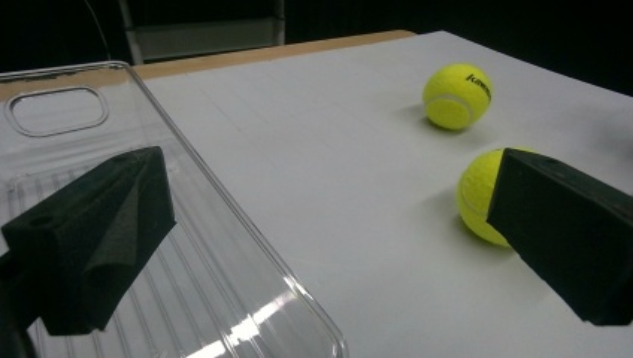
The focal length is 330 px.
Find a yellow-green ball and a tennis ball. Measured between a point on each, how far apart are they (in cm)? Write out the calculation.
Yellow-green ball: at (475, 185), depth ≈ 20.6 cm
Tennis ball: at (457, 87), depth ≈ 31.0 cm
Gap in the image plane ≈ 9.9 cm
Depth gap = 31.0 - 20.6 = 10.4 cm
Straight-line distance = sqrt(gap in the image plane^2 + depth gap^2) = sqrt(9.9^2 + 10.4^2) = 14.4 cm
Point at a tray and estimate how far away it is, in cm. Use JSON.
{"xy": [217, 302], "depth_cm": 17.8}
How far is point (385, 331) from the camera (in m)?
0.17
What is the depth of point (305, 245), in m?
0.21
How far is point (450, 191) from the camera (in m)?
0.27
